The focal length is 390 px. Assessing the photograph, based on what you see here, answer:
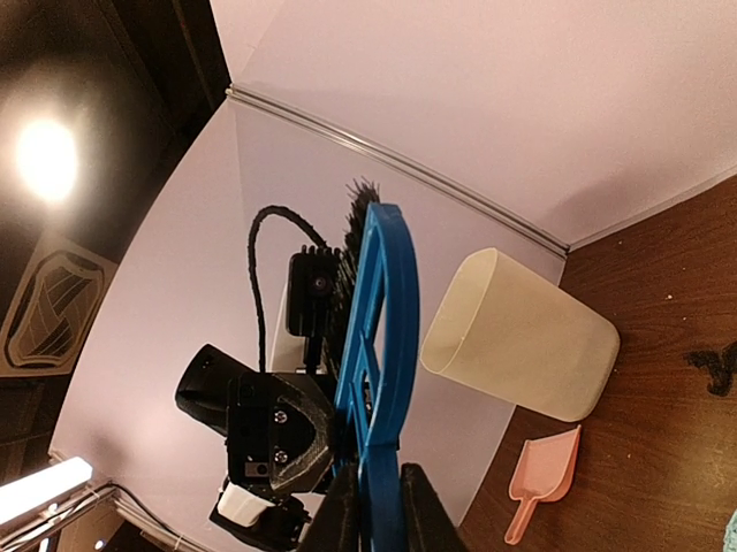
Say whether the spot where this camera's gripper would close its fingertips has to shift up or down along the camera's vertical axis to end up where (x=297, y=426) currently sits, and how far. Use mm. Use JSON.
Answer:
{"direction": "down", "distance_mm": 23}

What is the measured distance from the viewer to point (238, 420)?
0.658 ft

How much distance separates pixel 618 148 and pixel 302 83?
66.3cm

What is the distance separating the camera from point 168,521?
2.228ft

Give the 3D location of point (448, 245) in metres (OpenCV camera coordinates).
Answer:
(0.172, -0.065, 0.892)

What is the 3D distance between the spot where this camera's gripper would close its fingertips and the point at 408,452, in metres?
0.741

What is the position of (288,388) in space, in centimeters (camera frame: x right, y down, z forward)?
(-4.2, 5.7, 18.4)

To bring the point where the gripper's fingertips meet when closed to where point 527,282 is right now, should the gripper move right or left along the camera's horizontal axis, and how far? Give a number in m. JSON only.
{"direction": "right", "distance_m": 0.213}

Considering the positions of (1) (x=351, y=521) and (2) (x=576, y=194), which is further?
(2) (x=576, y=194)

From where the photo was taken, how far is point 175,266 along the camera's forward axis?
80.1 cm

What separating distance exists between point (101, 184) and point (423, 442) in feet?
8.427

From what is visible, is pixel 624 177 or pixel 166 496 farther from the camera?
pixel 166 496

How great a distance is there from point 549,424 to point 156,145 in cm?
305.6

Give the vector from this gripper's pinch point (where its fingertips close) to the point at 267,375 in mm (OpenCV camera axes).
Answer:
(-60, 2, 113)

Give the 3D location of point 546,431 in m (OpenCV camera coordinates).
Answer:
(0.311, 0.286, 0.620)

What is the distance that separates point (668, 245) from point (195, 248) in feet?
3.054

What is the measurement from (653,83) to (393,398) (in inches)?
22.16

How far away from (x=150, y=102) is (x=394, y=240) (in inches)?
118.65

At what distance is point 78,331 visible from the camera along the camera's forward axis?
223.3 cm

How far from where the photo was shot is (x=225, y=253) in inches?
32.35

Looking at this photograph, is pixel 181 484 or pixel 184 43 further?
pixel 184 43

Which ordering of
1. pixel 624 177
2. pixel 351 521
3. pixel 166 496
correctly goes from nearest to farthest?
pixel 351 521 → pixel 624 177 → pixel 166 496

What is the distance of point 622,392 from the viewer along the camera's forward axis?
0.480 metres

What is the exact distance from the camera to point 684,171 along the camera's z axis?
18.94 inches

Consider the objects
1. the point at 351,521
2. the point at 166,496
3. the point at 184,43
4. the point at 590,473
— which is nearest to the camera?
the point at 351,521

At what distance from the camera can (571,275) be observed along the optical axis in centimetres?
80.0

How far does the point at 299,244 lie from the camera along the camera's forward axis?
85.0 cm
